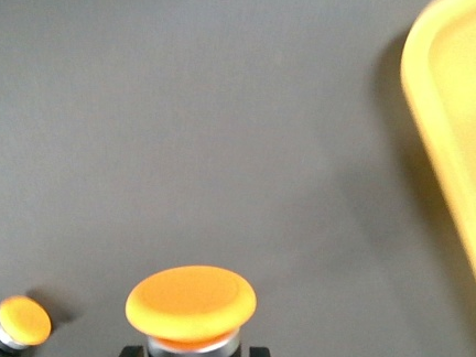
the yellow cap near <24, 318> real width	0.04 m
nearer the camera, the yellow button near <193, 302> or the yellow cap near <24, 318>	the yellow button
the yellow button near <193, 302> measured width	0.04 m
distance between the yellow button near <193, 302> and the yellow cap near <24, 318>	0.23 m
